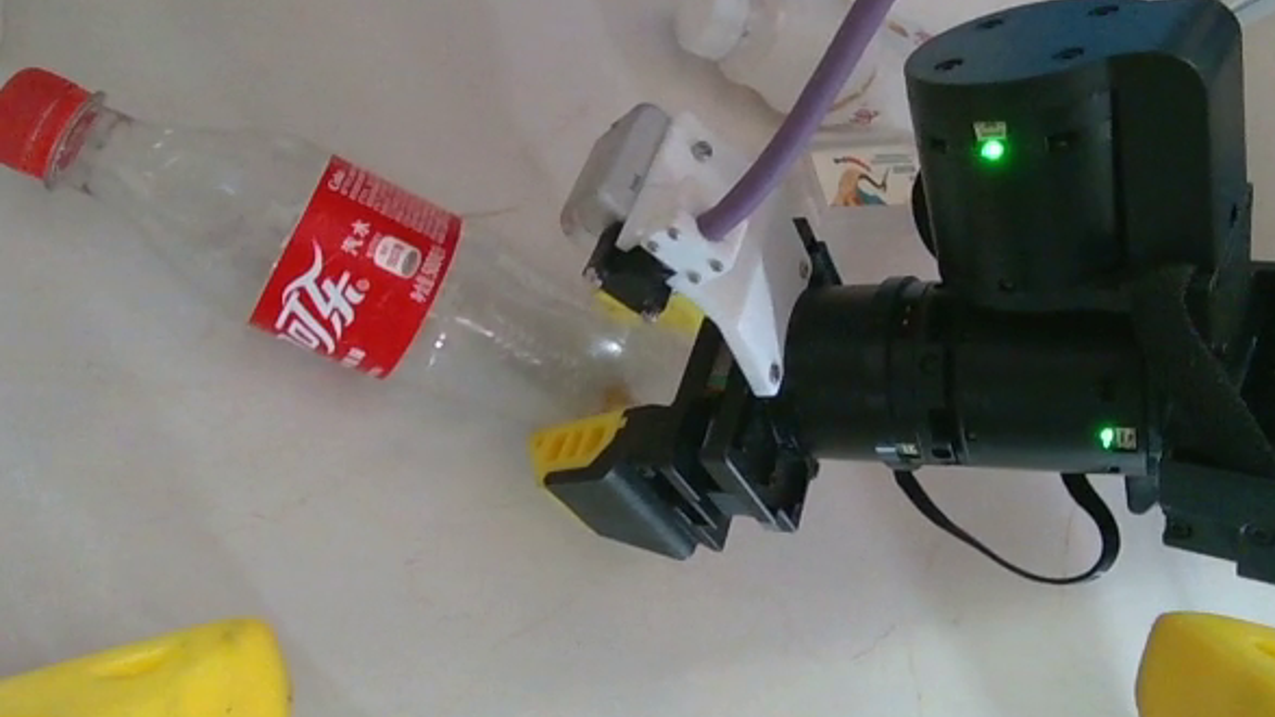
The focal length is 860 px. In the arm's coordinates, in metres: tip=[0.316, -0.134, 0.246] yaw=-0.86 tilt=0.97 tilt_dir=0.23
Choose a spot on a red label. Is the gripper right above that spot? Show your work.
Red label: pixel (359, 283)
Where the gripper would land: (312, 672)
Error right in the image: about -0.013 m (as if seen from straight overhead; perspective puts the point's pixel right of the landing spot)
Error up in the image: about 0.110 m
Image right, in the arm's axes = (cos(yaw), sin(yaw)) = (cos(-0.86), sin(-0.86)) = (0.652, -0.758)
Image up, in the arm's axes = (-sin(yaw), cos(yaw)) = (0.758, 0.652)
Move = error right * image right + error up * image up = -0.013 * (0.652, -0.758) + 0.110 * (0.758, 0.652) = (0.075, 0.082) m
Target = tip + move = (0.316, -0.134) + (0.075, 0.082) = (0.391, -0.052) m
Distance to move = sqrt(0.075^2 + 0.082^2) = 0.111 m
Lined up (within 0.02 m)? 0.111 >= 0.02, so no
